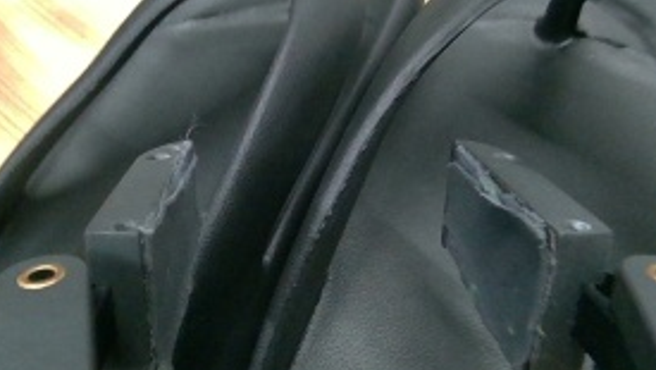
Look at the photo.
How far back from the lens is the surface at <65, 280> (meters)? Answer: ~0.06 m
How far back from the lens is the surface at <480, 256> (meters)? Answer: ~0.09 m
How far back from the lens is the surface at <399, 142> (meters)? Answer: ~0.17 m
